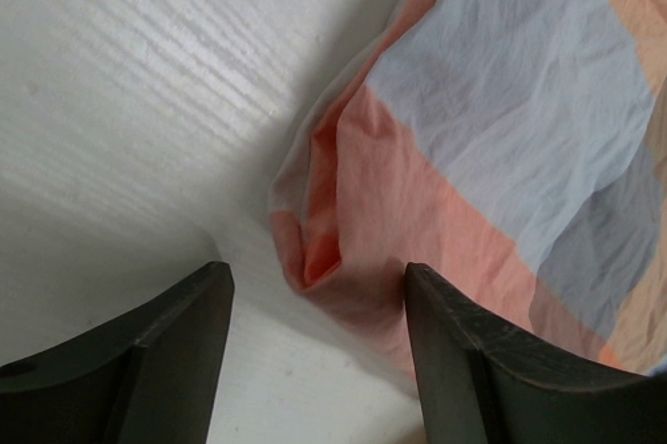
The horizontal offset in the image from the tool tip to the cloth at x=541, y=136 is 9cm to the right.
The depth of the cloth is 21cm.
